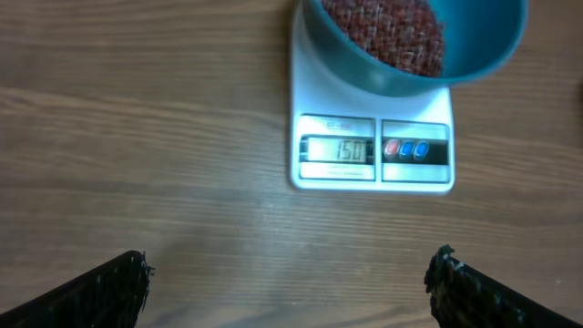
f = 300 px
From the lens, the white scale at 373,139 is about 26.0 cm away.
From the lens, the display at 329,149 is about 25.2 cm away.
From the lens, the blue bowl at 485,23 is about 23.7 cm away.
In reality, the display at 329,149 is 2.0 cm wide.
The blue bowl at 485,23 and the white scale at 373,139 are 12.7 cm apart.
